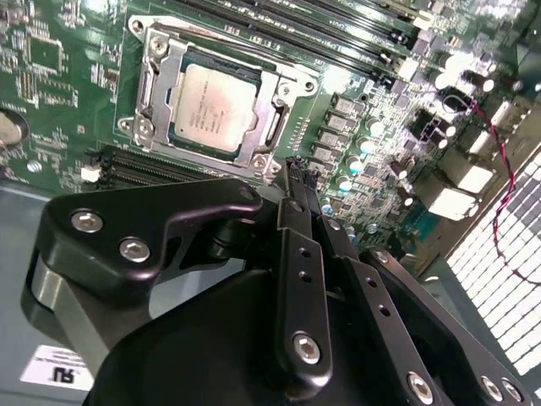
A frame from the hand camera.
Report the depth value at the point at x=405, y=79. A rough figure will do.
184 millimeters
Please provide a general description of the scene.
A black mechanical hand with silver screws extends over a green circuit board inside an open metal enclosure. A processor is seated in a metal socket frame, with long black slots on either side of it. A thin red and black cable and a perforated metal panel are visible on the right.
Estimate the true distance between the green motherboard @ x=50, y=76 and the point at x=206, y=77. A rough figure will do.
88 millimeters
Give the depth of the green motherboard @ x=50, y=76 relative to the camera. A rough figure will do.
182 millimeters
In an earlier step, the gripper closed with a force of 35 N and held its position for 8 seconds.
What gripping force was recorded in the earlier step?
The recorded gripping force was 35 N.
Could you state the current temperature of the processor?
That cannot be determined from the image.
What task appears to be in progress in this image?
A robotic hand appears to be working on or near the circuit board of an open computer.
